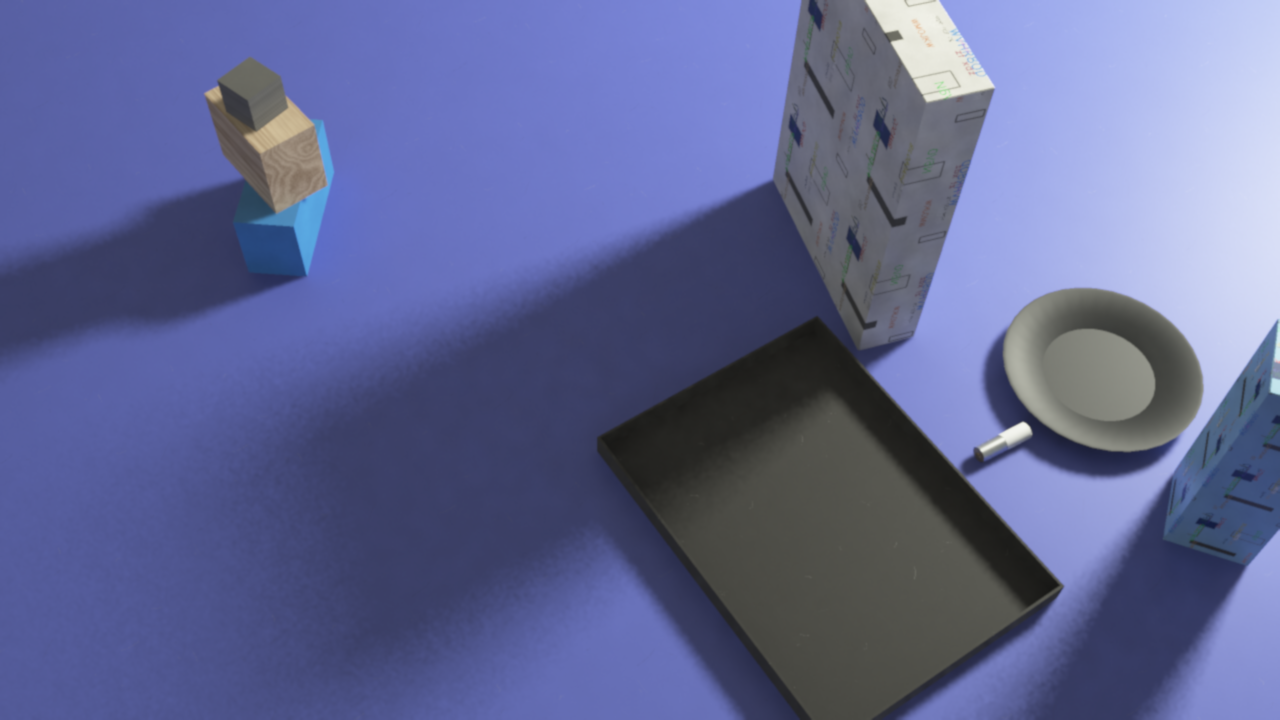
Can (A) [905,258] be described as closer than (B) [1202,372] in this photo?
Yes

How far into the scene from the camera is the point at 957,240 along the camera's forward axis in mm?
1284

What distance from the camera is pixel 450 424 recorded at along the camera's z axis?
3.786 ft

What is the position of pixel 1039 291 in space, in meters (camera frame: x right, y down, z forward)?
(0.358, -0.061, 1.253)

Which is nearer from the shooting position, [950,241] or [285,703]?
[285,703]

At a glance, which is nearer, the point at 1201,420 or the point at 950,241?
the point at 1201,420

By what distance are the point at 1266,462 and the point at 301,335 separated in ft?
2.530

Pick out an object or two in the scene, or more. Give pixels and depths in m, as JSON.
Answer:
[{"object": "plate", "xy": [1103, 369], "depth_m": 1.201}, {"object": "block", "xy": [272, 153], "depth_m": 1.137}]

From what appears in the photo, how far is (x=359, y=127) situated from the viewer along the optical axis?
1342 mm

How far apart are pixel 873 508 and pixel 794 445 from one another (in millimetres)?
83

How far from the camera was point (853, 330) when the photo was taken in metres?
1.207

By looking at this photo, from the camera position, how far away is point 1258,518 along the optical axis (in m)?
1.049

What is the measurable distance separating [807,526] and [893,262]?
0.221 metres

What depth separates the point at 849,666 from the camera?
104.0 cm

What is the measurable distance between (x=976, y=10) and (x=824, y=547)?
666 mm

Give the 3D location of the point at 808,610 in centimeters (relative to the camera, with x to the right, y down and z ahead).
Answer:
(12.8, 19.1, 106.5)

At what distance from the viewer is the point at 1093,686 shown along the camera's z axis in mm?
1040

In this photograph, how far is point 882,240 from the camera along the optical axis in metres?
1.098
